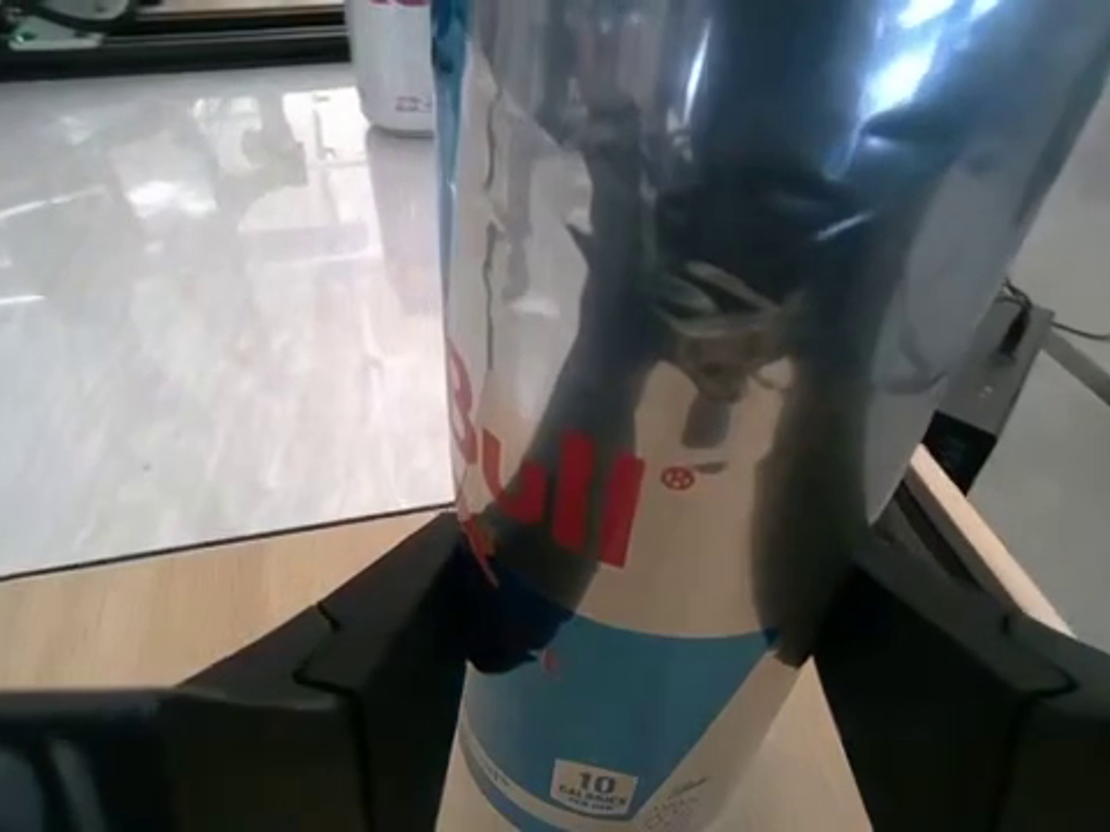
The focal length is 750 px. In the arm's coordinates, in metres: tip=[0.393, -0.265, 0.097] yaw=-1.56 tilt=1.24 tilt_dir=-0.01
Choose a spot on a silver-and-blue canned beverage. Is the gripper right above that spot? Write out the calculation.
Silver-and-blue canned beverage: pixel (607, 463)
Spot straight below the gripper: (592, 816)
Gap right in the picture ≈ -0.008 m (measured parallel to the ground, though from here the point appears right of the landing spot)
Gap up in the picture ≈ -0.022 m (measured parallel to the ground, though from here the point appears above the landing spot)
Picture right, in the arm's axes = (cos(yaw), sin(yaw)) = (cos(-1.56), sin(-1.56)) = (0.011, -1.000)
Picture up, in the arm's axes = (-sin(yaw), cos(yaw)) = (1.000, 0.011)
Move = gap right * picture right + gap up * picture up = -0.008 * (0.011, -1.000) + (-0.022) * (1.000, 0.011) = (-0.022, 0.008) m
New position = tip + move = (0.393, -0.265) + (-0.022, 0.008) = (0.371, -0.257) m
Distance to move = sqrt((-0.022)^2 + 0.008^2) = 0.023 m
Lined up (within 0.02 m)? 0.023 >= 0.02, so no
